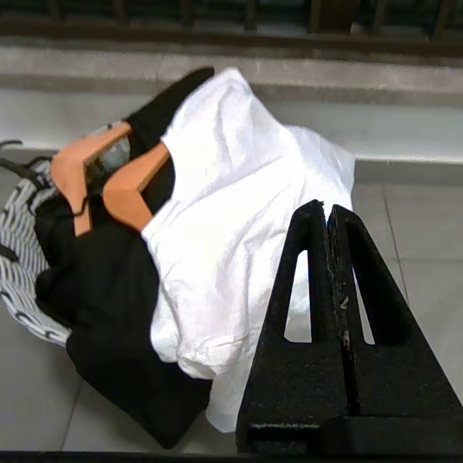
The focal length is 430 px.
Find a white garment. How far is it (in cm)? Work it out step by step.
Location: (257, 166)
Edges: (160, 356), (282, 125)
Size in pixels = sqrt((282 - 160)**2 + (356 - 125)**2) = 261 px
Physical size ~ 30.0 cm
Depth = focal length * physical size / size in pixels = 430 * 30.0 / 261 = 49.4 cm
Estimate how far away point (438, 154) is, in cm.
100.2
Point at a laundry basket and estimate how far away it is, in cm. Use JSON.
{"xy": [18, 262], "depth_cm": 50.9}
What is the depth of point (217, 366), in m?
0.384
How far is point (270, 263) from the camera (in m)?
0.440
